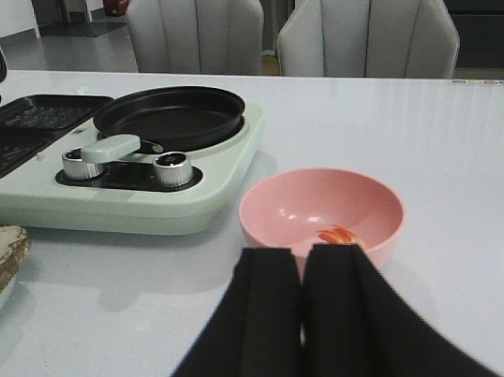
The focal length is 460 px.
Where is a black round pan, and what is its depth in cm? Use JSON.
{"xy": [185, 118], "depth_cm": 55.8}
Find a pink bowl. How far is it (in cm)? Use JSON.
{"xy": [294, 203], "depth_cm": 42.1}
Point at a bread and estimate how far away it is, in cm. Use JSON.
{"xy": [10, 242], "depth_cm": 35.0}
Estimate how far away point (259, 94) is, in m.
0.813
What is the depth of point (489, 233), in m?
0.432
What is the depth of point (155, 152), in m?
0.455
